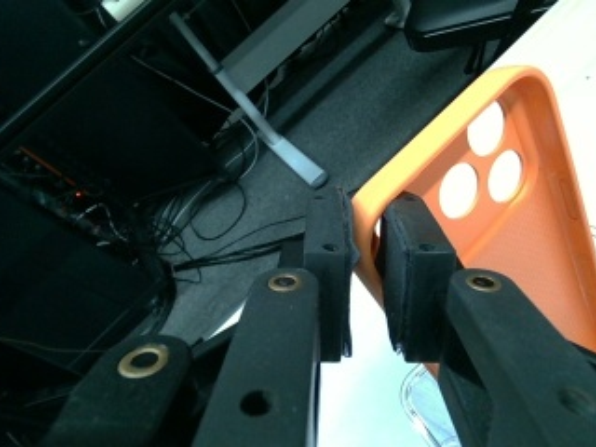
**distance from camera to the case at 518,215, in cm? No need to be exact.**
16 centimeters

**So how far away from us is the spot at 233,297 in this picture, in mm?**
1310 millimeters

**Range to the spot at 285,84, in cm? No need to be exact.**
192 centimeters

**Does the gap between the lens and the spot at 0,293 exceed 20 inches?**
yes

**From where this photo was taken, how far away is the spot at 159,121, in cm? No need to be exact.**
142 centimeters

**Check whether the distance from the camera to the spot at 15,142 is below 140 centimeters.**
yes

